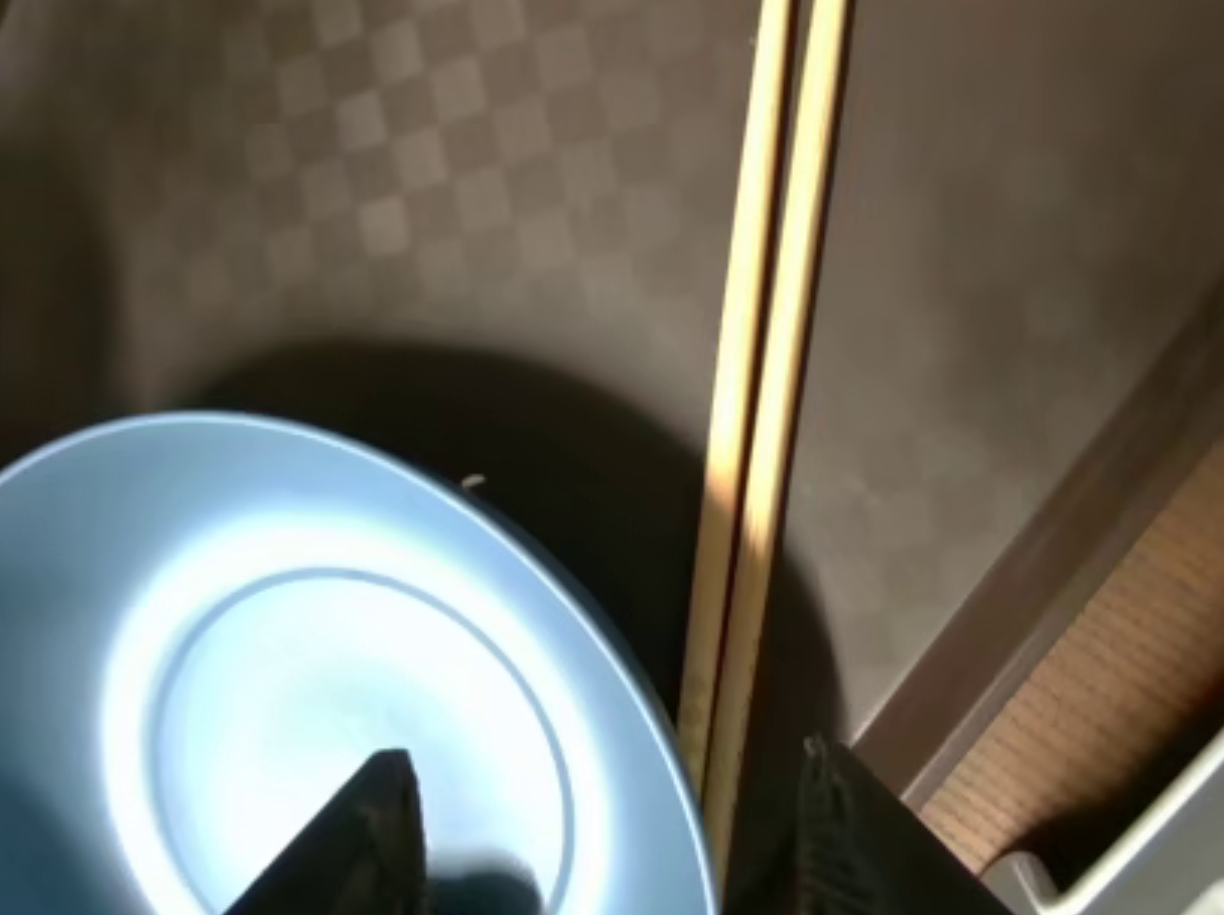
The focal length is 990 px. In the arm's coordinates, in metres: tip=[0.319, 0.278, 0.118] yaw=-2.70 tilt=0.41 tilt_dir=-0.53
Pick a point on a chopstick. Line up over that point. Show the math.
Chopstick: at (763, 502)
Going straight down, the gripper lands at: (756, 582)
Error right in the image ≈ 0.001 m
Error up in the image ≈ 0.017 m
Image right, in the arm's axes = (cos(yaw), sin(yaw)) = (cos(-2.70), sin(-2.70)) = (-0.904, -0.427)
Image up, in the arm's axes = (-sin(yaw), cos(yaw)) = (0.427, -0.904)
Move = error right · image right + error up · image up = 0.001 · (-0.904, -0.427) + 0.017 · (0.427, -0.904) = (0.006, -0.016) m
New position = tip + move = (0.319, 0.278) + (0.006, -0.016) = (0.325, 0.262) m
Distance to move = √(0.006² + (-0.016)²) = 0.017 m
Lined up to begin with (within 0.02 m)? 0.017 < 0.02, so yes
